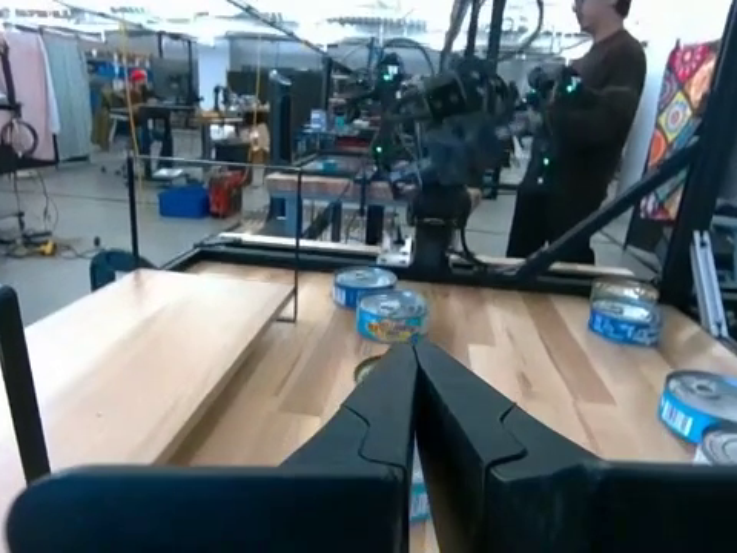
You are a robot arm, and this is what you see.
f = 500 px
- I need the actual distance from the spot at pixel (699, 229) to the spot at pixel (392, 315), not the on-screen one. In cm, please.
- 46.7 centimetres
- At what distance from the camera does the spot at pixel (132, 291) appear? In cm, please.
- 53.8 centimetres
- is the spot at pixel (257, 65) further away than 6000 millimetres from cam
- Nope
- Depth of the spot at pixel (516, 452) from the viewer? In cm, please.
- 6.0 centimetres
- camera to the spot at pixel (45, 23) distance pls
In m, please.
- 3.721 metres
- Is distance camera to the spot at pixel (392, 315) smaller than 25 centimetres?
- Nope
